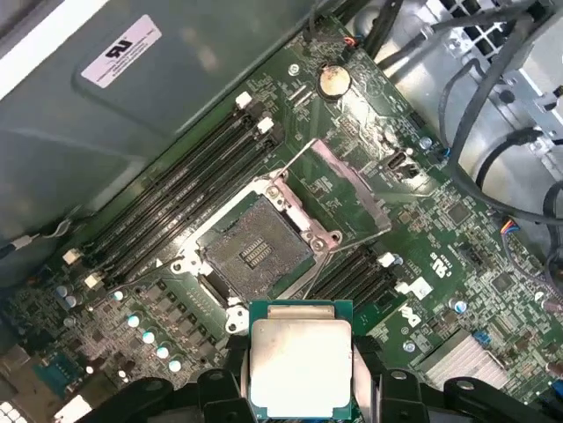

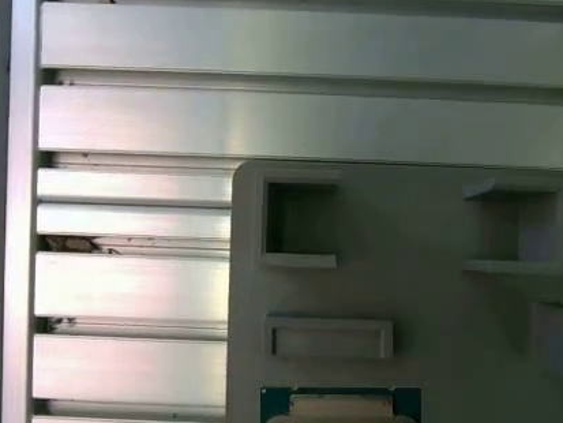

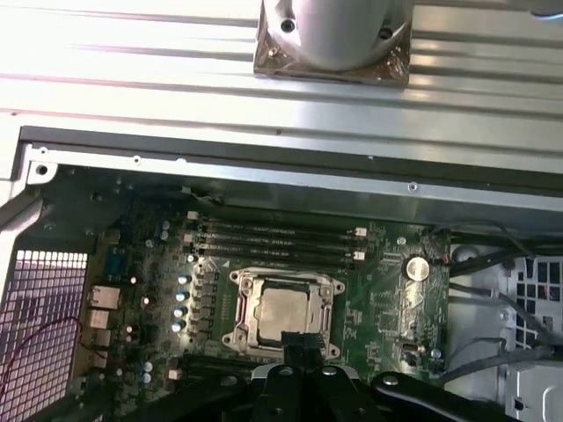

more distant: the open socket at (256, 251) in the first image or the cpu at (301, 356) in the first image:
open socket
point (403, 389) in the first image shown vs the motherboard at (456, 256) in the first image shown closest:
point (403, 389) in the first image shown
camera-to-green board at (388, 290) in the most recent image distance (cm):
31.2
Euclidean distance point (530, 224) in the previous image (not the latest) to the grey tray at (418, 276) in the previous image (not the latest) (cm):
5.4
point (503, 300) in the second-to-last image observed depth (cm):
24.4
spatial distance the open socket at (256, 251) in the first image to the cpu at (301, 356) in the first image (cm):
10.3
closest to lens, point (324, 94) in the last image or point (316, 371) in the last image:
point (316, 371) in the last image
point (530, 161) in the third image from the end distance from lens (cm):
25.3
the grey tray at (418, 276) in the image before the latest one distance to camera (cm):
24.6
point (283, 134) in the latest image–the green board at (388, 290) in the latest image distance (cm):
18.4
